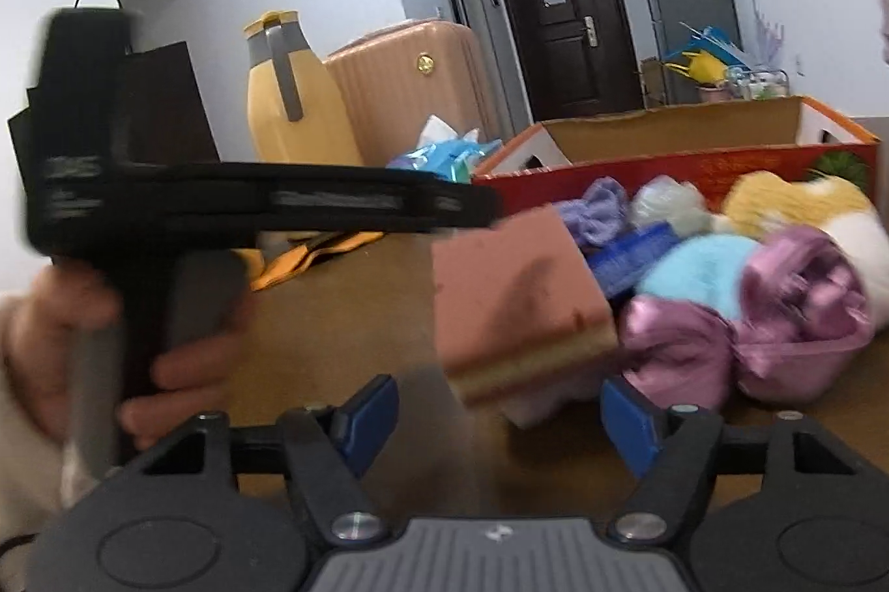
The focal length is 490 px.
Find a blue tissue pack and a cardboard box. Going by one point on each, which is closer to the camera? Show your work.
Blue tissue pack: pixel (621, 266), depth ≈ 26.7 cm
Cardboard box: pixel (671, 133), depth ≈ 52.2 cm
Compare the depths: 26.7 < 52.2
Answer: blue tissue pack
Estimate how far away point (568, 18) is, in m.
4.34
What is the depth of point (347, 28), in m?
2.73
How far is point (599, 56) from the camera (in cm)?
443.6
